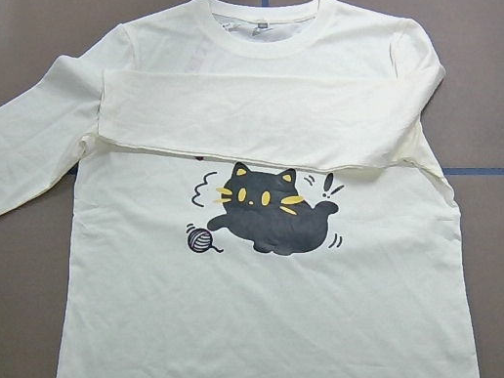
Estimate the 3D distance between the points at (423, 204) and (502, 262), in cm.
12.2
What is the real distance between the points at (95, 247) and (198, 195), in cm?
14.6
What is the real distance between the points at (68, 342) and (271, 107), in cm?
40.4
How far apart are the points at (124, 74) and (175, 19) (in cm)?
11.9
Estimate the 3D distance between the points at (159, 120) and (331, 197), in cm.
25.6
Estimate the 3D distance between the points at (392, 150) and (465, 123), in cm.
12.2
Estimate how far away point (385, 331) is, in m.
0.821
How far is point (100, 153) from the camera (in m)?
0.898
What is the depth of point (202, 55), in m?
0.956
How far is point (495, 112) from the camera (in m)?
0.936
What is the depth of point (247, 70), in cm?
94.5
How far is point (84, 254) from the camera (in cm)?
85.2
